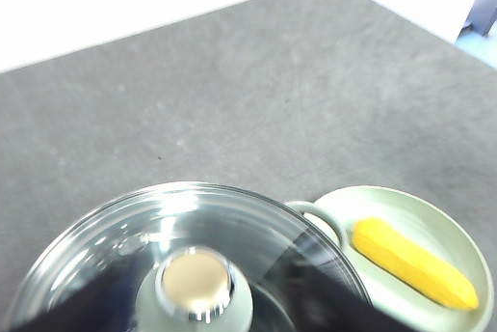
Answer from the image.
[request] Would the gripper, opening to 0.091 metres, be too small for the yellow corn?
[reply] nope
[request] In camera terms, the target is the yellow corn @ [393, 252]: what left/right, up/down and forward/back move should the pale green plate @ [410, 214] make to get there? Measure in m. No need to be exact.
[reply] 0.05 left / 0.03 down / 0.07 back
